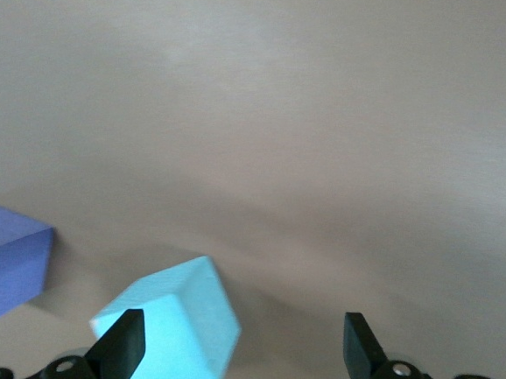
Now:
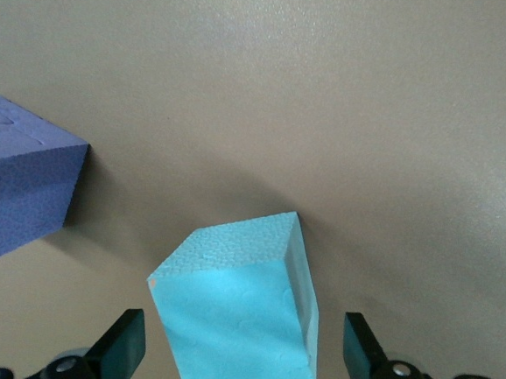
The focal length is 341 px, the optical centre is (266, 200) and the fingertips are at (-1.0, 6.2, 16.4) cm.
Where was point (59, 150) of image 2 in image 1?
[28, 236]
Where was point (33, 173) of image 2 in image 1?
[10, 257]
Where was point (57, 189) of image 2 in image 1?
[31, 264]
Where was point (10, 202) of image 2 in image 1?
out of view
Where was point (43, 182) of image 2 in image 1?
[19, 262]
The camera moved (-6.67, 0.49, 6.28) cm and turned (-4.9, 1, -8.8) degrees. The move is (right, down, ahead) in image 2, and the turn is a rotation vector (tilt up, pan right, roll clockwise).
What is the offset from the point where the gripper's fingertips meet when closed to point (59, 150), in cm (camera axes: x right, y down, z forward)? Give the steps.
Match in image 1: (28, 236)
Lens distortion: small
With the camera's turn undone = (28, 236) rotated by (4.9, -1, 8.8) degrees = (19, 169)
Shift in x = 19 − 59 = -40 px
Pixels from centre = 19 − 266 = -247 px
Depth = (focal length × move right − pixels from centre × move ahead) ÷ shift = (341 × (-6.67) − (-247) × 6.28) ÷ (-40) = (-2274.47 − (-1551.16)) ÷ (-40) = -723.31 ÷ (-40) = 18.1 cm
Right of the camera ≈ -11.2 cm
Down from the camera ≈ -2.7 cm
Offset = (right, down, depth) − fingertips = (-11.2, -2.7, 18.1) − (-1.0, 6.2, 16.4) = (-10.2, -8.9, 1.7) cm
If I closed now, would that point be between the fingertips? no
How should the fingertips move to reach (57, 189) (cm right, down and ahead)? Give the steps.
Match in image 1: (31, 264)
Lens distortion: small
With the camera's turn undone = (31, 264) rotated by (4.9, -1, 8.8) degrees = (19, 198)
Shift in x = 19 − 57 = -38 px
Pixels from centre = 19 − 266 = -247 px
Depth = (focal length × move right − pixels from centre × move ahead) ÷ shift = (341 × (-6.67) − (-247) × 6.28) ÷ (-38) = (-2274.47 − (-1551.16)) ÷ (-38) = -723.31 ÷ (-38) = 19.0 cm
Right of the camera = (x − centre x) × depth ÷ focal length = (57 − 266) × 19.0 ÷ 341 = -11.6 cm
Down from the camera = (y − centre y) × depth ÷ focal length = (189 − 200) × 19.0 ÷ 341 = -0.6 cm
Offset = (right, down, depth) − fingertips = (-11.6, -0.6, 19.0) − (-1.0, 6.2, 16.4) = (-10.6, -6.8, 2.6) cm
If I closed now, would that point be between the fingertips? no
